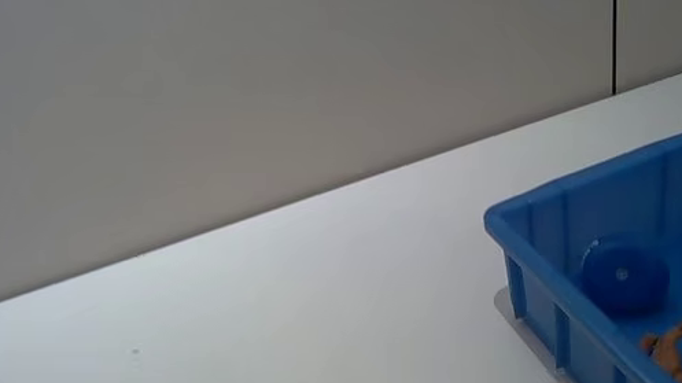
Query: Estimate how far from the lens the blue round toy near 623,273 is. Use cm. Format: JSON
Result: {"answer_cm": 29.8}
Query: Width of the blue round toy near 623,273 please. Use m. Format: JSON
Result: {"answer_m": 0.047}
